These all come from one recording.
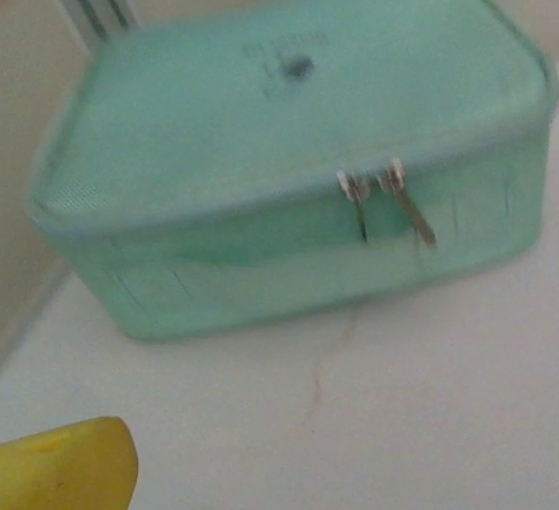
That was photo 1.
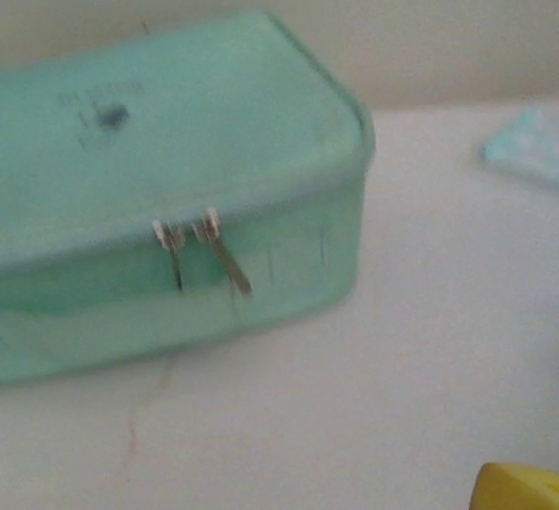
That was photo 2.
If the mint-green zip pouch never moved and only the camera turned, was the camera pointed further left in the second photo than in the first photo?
no
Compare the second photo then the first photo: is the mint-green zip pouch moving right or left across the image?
right
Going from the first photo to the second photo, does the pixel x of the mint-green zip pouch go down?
yes
